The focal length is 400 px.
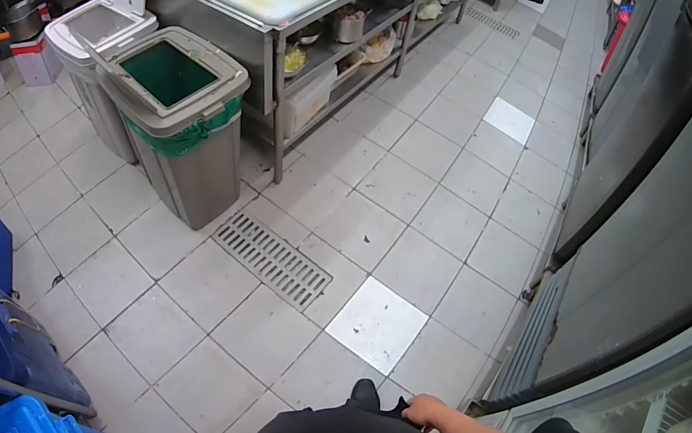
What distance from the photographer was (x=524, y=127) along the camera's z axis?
2460 mm

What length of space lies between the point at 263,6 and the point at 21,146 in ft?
6.446

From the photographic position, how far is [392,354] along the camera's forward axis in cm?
155.4

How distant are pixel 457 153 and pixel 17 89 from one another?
10.738 ft

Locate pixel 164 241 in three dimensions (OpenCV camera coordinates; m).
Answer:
(-0.804, 0.131, 1.668)

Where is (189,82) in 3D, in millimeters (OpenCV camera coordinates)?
(-647, -551, 1508)

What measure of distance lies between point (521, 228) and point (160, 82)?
6.173 ft

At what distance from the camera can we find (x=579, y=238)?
4.500 feet

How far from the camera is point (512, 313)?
1.716 metres

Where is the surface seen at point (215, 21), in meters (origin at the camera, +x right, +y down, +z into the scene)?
(-0.458, -0.691, 1.251)

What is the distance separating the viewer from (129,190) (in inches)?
70.19

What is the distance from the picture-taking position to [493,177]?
7.159 ft

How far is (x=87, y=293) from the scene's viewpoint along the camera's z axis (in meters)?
1.452

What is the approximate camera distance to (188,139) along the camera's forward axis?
117.9 cm

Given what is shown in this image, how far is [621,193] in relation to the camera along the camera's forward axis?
117.2 centimetres

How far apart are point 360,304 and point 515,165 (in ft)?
4.343
